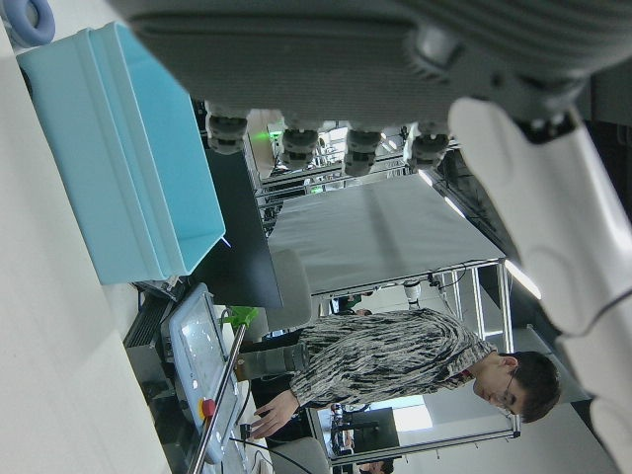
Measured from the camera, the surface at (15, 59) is 20.6 in away.
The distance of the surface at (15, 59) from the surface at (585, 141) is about 24.6 in.
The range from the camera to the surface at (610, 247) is 2.9 in.
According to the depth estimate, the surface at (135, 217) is 22.7 in from the camera.
